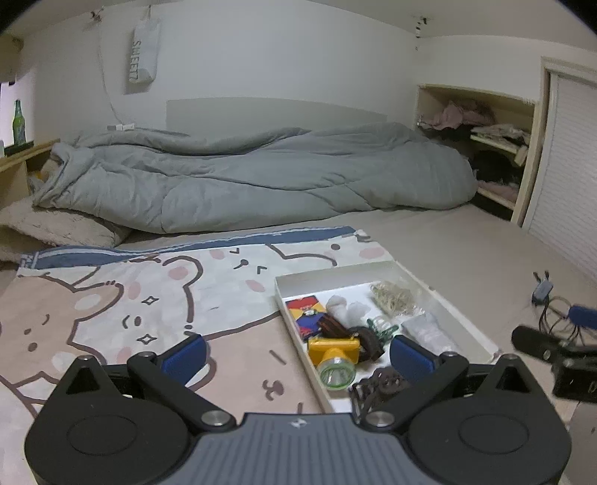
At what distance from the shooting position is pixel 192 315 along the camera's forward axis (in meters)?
0.468

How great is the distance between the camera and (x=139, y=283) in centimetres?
51.8

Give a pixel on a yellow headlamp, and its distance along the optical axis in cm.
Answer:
(334,354), 35.6 cm

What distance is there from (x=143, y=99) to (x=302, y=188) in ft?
2.830

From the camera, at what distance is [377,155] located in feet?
3.578

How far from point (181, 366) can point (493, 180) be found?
1605mm

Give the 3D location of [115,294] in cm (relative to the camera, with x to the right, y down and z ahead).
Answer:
(-37.8, 4.6, 48.4)

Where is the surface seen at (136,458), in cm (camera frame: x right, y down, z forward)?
(-3.4, 3.9, 4.1)

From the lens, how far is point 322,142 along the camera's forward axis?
1.099 meters

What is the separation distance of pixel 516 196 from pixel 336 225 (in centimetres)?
96.9

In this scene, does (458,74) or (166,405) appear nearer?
(166,405)

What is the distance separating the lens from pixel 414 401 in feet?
0.217

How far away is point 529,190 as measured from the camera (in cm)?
88.6

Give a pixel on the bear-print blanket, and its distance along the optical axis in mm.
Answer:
(149, 299), 490 mm

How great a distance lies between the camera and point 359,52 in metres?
1.110

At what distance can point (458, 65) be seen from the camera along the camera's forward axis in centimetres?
99.4

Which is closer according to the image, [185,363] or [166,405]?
[166,405]

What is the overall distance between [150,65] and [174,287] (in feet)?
3.259

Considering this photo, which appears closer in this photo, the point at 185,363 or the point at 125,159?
the point at 185,363
